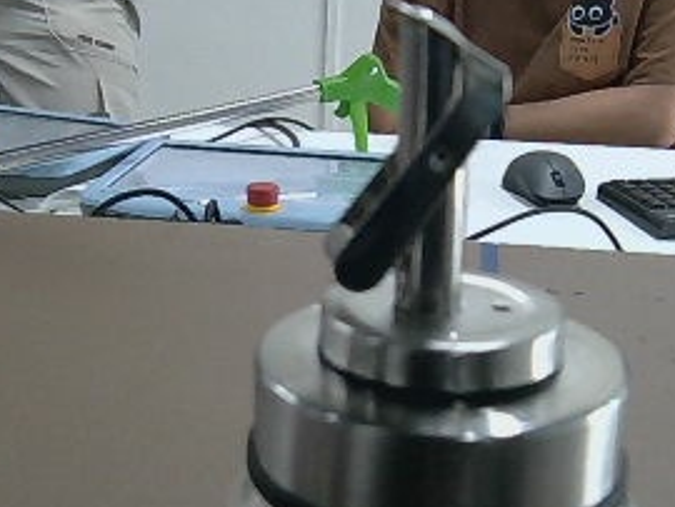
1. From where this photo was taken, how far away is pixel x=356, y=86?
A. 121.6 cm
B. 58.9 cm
A
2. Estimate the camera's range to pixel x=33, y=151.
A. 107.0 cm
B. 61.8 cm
A
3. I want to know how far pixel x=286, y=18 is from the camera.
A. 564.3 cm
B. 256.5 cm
B
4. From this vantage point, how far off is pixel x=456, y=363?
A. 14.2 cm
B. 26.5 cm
A
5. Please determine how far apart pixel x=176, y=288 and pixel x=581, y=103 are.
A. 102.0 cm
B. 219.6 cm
A
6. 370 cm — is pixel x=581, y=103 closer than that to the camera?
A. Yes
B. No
A
